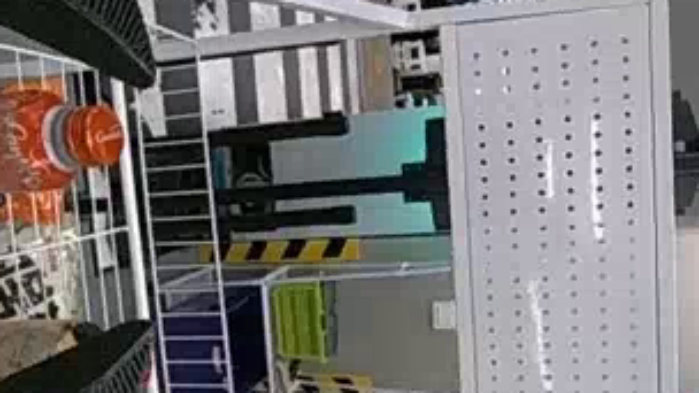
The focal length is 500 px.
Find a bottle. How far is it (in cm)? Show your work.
Location: (19, 141)
Opposite edges: (25, 90), (31, 189)
Size in pixels = √((31 - 25)² + (189 - 90)²) = 99 px
Real size ≈ 6.1 cm
Distance from the camera = focal length × real size / size in pixels = 500 × 6.1 / 99 = 30.8 cm
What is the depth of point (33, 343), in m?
0.32
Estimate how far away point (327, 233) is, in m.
2.31
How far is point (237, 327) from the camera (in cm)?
192.4
